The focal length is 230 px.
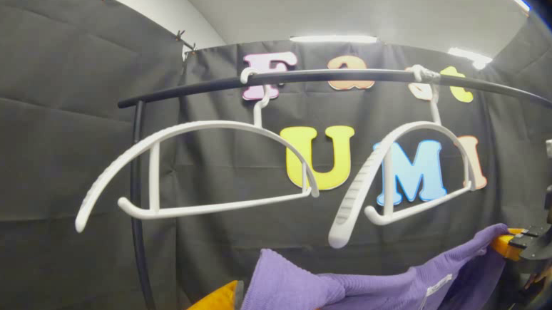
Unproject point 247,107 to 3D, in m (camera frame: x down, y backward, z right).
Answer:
(-0.262, -1.068, -0.131)

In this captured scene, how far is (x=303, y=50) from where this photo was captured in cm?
114.2

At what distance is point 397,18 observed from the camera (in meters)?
1.96

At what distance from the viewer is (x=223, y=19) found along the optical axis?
2319 millimetres

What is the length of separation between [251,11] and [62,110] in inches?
98.67

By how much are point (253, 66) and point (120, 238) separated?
1.12 m

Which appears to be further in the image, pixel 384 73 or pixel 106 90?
pixel 106 90

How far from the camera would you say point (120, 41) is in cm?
75.7

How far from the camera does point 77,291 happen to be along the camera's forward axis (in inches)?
15.13

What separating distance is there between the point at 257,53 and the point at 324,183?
86.2cm

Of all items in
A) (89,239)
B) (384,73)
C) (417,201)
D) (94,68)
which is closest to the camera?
(384,73)

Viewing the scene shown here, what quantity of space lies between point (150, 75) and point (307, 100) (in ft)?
2.58

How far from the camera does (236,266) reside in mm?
792

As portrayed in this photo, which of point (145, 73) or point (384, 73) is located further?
point (145, 73)

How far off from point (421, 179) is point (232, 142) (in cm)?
87.7

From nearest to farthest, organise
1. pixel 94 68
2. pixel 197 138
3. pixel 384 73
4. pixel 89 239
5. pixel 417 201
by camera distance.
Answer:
pixel 384 73 < pixel 89 239 < pixel 94 68 < pixel 417 201 < pixel 197 138

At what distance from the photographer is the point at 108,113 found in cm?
70.1

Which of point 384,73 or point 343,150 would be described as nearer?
point 384,73

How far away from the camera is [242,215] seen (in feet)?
2.82

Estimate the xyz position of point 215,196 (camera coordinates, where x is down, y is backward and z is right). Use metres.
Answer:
(0.202, -0.936, -0.256)

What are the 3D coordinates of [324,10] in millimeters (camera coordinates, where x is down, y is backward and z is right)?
(-1921, -2132, 648)

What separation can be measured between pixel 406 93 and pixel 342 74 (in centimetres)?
96.0

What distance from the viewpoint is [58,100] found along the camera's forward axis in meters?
0.48
